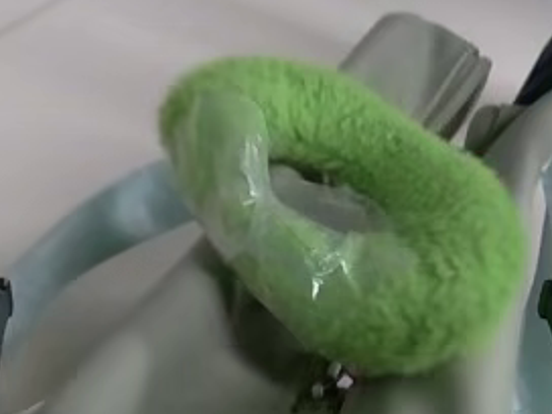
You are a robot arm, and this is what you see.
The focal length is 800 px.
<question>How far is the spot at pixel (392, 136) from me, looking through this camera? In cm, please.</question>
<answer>Estimated at 14.3 centimeters.</answer>
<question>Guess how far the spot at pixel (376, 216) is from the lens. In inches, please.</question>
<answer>Its depth is about 5.4 inches.</answer>
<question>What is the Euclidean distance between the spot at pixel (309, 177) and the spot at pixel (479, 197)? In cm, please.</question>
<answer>About 2.9 centimeters apart.</answer>
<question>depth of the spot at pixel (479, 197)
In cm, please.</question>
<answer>I'd estimate 13.4 centimeters.</answer>
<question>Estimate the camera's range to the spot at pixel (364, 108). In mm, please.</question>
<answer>The depth is 146 millimeters.</answer>
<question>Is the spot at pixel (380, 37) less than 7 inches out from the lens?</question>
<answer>No</answer>
